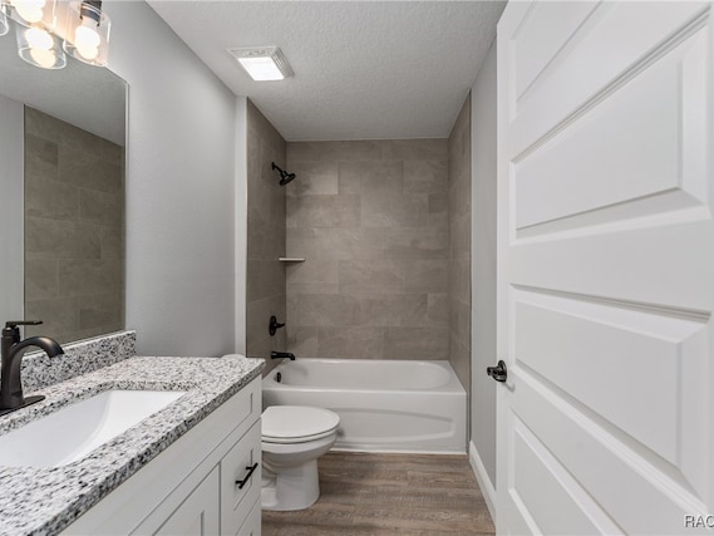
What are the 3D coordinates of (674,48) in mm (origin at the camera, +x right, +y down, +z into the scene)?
(444, -307, 492)

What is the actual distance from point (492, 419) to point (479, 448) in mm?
404

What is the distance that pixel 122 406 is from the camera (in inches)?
45.8

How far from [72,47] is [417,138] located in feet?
8.41

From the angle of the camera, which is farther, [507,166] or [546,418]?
[507,166]

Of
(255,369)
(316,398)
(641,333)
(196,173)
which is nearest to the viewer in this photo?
(641,333)

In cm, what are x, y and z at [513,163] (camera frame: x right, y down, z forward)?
(46, -31, 106)

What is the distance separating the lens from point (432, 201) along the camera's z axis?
3287mm

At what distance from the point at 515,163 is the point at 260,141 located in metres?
2.20

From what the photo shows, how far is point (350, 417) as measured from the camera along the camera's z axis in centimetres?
257

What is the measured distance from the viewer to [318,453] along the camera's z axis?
1962 millimetres

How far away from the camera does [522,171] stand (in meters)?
0.99

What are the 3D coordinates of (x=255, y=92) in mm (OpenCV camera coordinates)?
(-672, -1172, 2493)

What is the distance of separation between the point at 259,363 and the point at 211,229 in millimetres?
1107

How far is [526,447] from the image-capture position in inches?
38.3

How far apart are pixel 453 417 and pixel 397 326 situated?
101 centimetres

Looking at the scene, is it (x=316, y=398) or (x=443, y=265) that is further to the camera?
(x=443, y=265)

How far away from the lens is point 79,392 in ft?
3.63

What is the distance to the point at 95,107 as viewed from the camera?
138 centimetres

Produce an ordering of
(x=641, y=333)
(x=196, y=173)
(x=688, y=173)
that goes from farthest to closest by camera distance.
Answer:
1. (x=196, y=173)
2. (x=641, y=333)
3. (x=688, y=173)

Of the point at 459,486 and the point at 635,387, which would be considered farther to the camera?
the point at 459,486

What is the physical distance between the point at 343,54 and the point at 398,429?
7.73 ft

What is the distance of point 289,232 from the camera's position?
3.45 m
